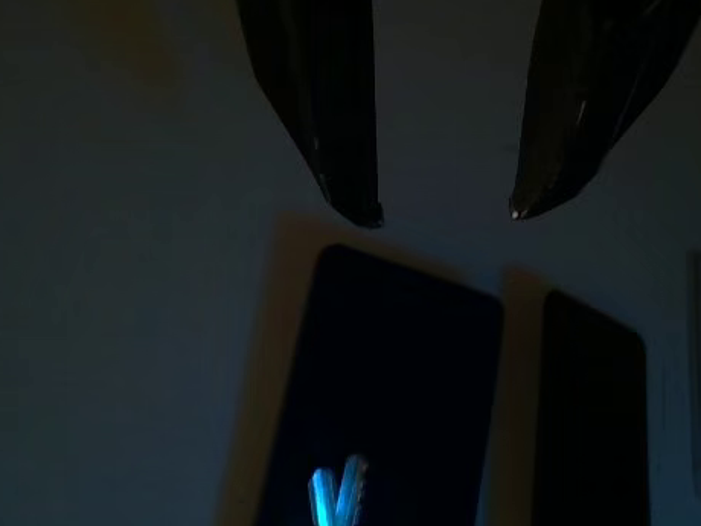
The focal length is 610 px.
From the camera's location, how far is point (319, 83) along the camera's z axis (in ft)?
0.245

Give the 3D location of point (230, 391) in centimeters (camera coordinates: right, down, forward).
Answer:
(-3.6, 3.9, 18.6)

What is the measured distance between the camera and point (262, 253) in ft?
0.676

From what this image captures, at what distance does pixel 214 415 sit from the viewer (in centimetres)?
18.2

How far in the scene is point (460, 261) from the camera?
0.754 feet

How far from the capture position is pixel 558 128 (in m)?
0.082

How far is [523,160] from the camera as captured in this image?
97 millimetres

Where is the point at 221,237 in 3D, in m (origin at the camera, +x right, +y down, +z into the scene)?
(-0.042, -0.009, 0.205)

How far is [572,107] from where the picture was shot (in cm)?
7.6

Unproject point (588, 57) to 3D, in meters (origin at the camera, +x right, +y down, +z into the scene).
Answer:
(0.027, -0.024, 0.068)

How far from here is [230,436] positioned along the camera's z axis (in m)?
0.181

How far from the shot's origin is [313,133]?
81 millimetres
